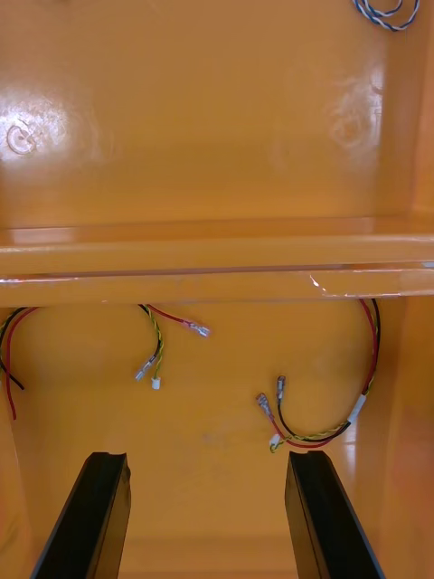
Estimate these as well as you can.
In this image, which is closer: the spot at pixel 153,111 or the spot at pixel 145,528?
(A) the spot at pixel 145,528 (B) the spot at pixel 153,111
B

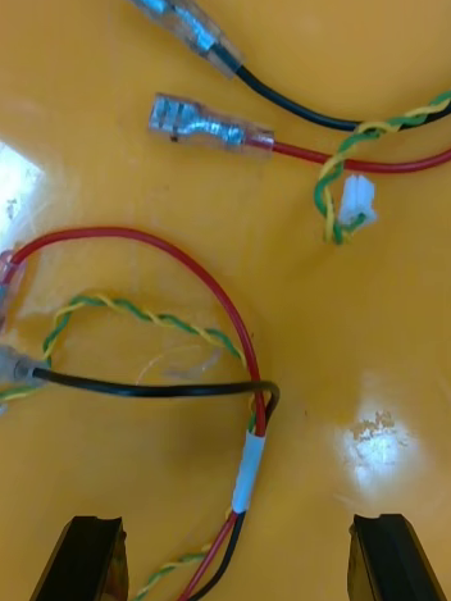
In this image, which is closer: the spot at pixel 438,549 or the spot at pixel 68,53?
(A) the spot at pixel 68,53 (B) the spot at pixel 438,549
A

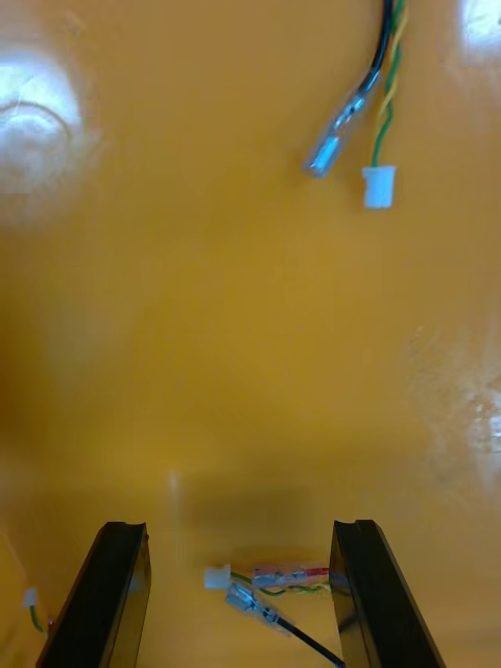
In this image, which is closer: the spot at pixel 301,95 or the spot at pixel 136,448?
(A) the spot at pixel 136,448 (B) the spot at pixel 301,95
B

